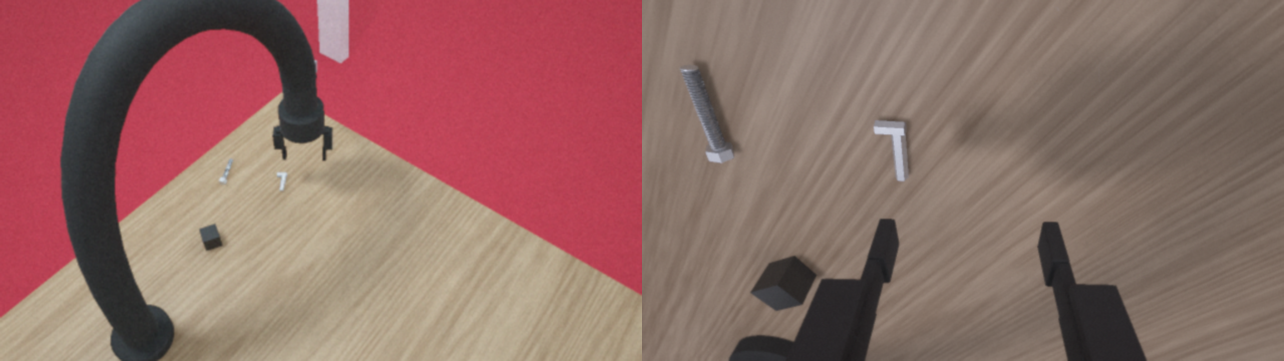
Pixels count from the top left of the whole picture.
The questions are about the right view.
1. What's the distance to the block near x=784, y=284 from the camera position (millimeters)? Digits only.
246
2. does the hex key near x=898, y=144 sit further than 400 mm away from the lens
no
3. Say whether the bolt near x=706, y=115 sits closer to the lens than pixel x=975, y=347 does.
yes
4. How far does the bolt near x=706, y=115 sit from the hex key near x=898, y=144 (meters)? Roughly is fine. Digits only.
0.11
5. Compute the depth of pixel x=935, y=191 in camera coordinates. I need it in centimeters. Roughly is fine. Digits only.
21
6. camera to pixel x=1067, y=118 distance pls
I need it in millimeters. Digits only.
177
